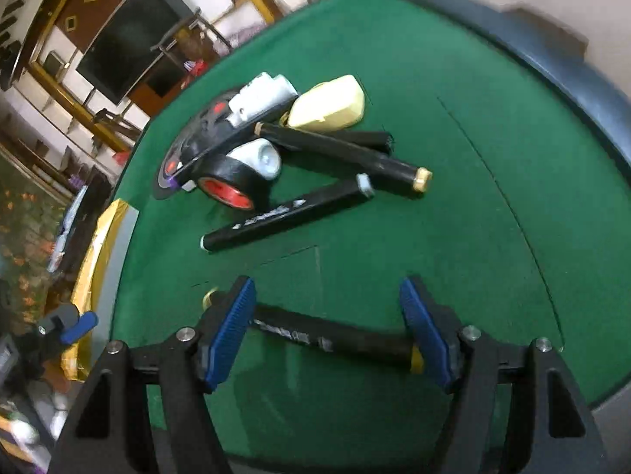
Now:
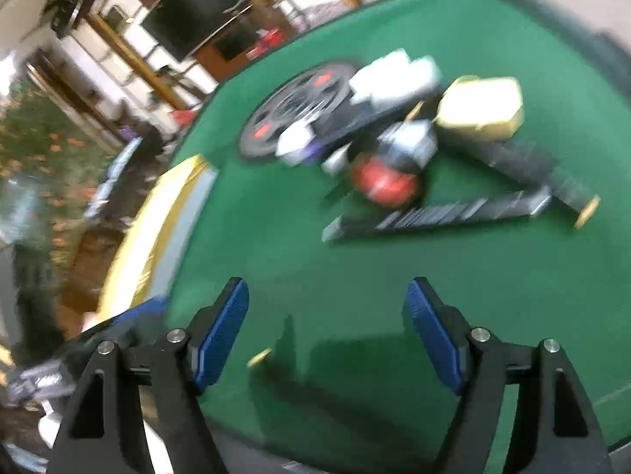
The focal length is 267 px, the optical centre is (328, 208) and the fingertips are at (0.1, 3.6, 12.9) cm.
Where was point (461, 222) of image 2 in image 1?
[298, 213]
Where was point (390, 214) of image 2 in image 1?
[244, 219]
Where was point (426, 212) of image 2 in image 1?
[271, 210]
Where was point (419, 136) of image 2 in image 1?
[261, 144]
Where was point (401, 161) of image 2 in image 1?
[235, 170]
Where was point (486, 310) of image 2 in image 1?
[321, 293]
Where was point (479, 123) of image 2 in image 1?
[319, 121]
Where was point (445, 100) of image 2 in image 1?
[297, 107]
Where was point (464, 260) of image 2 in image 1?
[303, 248]
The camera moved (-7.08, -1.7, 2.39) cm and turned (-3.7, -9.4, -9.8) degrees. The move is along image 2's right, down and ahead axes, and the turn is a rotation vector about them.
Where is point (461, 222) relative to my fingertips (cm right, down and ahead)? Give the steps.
In image 1: (298, 213)
Lens distortion: too large to triangulate
Depth ≈ 15.0 cm
Right of the camera ≈ 8.2 cm
Down from the camera ≈ 0.8 cm
From the fingertips = (right, down, depth) - fingertips = (8.2, 0.8, 15.0) - (0.1, 3.6, 12.9) = (8.1, -2.8, 2.1) cm
Is that point where the fingertips would close? no
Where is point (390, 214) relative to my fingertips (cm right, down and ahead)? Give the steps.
In image 1: (244, 219)
Lens distortion: small
Corrected for the turn = (244, 219) rotated by (3.7, 9.4, 9.8) degrees = (291, 191)
Parallax in x = 291 - 390 = -99 px
Pixels from centre = 291 - 328 = -37 px
Depth = (focal length × move right - pixels from centre × move ahead) / parallax = (267 × (-7.08) - (-37) × 2.39) / (-99) = (-1890.36 - (-88.43)) / (-99) = -1801.93 / (-99) = 18.2 cm
Right of the camera = (x - centre x) × depth / focal length = (390 - 328) × 18.2 / 267 = 4.2 cm
Down from the camera = (y - centre y) × depth / focal length = (214 - 208) × 18.2 / 267 = 0.4 cm
From the fingertips = (right, down, depth) - fingertips = (4.2, 0.4, 18.2) - (0.1, 3.6, 12.9) = (4.1, -3.2, 5.3) cm
Is that point where the fingertips would close? no
